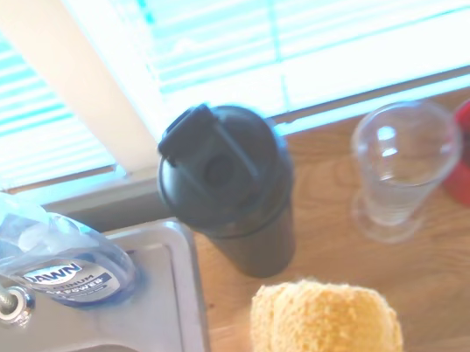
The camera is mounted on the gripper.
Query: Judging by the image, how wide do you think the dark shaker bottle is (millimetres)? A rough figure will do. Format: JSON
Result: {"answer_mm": 95}
